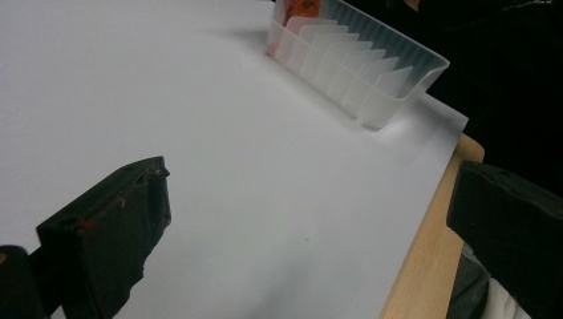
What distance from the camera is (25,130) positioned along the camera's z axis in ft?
0.638

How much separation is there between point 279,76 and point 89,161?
0.858 ft

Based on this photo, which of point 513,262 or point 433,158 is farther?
point 433,158

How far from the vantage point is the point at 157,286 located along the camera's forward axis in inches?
5.97

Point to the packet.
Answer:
(299, 7)

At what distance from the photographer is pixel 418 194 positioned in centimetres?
29.8

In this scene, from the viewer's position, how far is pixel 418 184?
31.3 centimetres

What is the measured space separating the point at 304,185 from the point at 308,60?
7.92 inches

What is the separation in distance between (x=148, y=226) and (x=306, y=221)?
15.5 cm

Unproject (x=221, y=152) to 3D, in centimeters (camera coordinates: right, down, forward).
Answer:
(-5.0, -0.6, 24.4)

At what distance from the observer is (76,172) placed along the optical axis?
184 mm

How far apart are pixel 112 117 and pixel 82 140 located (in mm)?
33

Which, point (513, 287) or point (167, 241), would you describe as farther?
point (167, 241)

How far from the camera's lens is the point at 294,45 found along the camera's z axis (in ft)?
1.265

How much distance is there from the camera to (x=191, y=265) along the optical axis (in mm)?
166

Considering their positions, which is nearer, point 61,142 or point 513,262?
point 513,262

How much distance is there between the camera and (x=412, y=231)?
0.251 metres

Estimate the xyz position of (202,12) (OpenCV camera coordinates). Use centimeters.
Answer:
(-12.9, -24.2, 47.4)
